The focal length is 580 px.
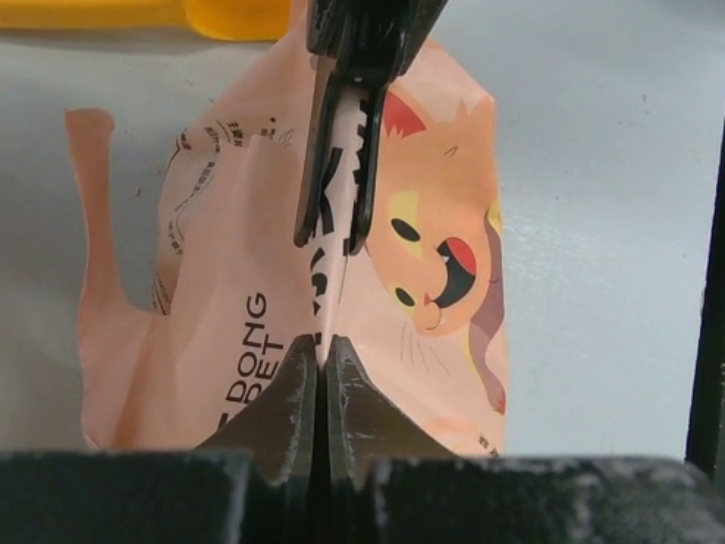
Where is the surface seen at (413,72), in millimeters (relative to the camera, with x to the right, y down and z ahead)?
(18, -71, 206)

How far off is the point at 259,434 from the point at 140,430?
0.366ft

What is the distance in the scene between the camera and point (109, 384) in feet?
0.647

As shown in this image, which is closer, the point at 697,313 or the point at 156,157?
the point at 156,157

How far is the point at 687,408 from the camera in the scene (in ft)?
1.077

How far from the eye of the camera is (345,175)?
14.2 cm

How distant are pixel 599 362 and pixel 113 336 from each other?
0.251 m

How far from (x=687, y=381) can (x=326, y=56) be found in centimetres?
29.1

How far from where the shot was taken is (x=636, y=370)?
325 mm

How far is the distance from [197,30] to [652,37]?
277 millimetres

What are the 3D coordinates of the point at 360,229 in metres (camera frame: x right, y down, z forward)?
(-0.001, -0.011, 0.143)

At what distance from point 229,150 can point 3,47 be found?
0.165 m

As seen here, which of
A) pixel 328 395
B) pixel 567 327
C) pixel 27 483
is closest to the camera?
pixel 27 483

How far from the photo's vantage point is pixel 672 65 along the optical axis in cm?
36.5

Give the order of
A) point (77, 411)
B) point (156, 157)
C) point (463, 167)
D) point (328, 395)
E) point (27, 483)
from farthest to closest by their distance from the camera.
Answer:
point (156, 157), point (77, 411), point (463, 167), point (328, 395), point (27, 483)

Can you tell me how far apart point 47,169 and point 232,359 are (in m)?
0.177

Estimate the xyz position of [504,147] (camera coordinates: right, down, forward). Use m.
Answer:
(0.080, -0.071, 0.331)

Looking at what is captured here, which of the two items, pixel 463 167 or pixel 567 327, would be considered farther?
pixel 567 327

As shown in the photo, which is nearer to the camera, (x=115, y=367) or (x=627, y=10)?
(x=115, y=367)

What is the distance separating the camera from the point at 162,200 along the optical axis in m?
0.242

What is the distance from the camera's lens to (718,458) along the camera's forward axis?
323 mm

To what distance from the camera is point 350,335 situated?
16.9 cm

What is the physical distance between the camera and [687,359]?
33.3cm
